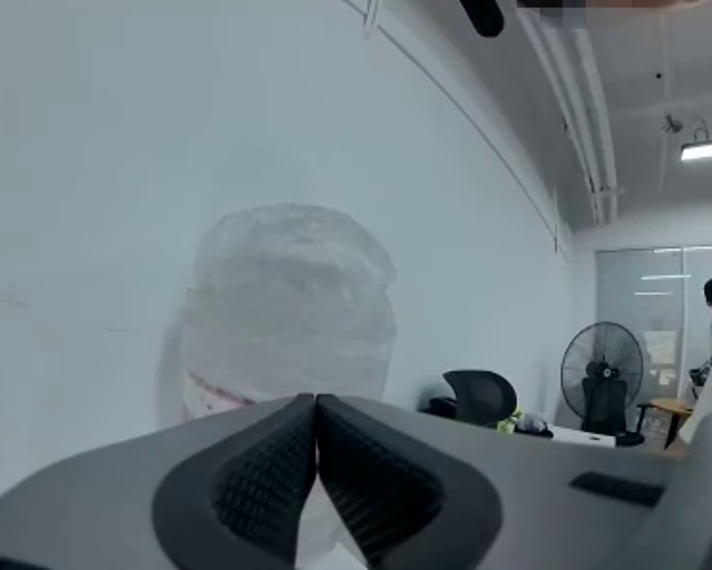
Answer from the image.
Query: Report the point-to-point distance between the point at <188, 406> and the plastic-wrapped bottle located at <291, 297>. I need it in centimeters. Reply in plain English.
Result: My estimate is 17.4 centimetres.
Query: Find the depth of the plastic-wrapped bottle located at <291, 297>. I need it in centimeters. Reply in plain English.
Result: 25.9 centimetres, roughly.
Query: Is the point at <496, 349> more in the foreground than the point at <58, 366>?
Result: no
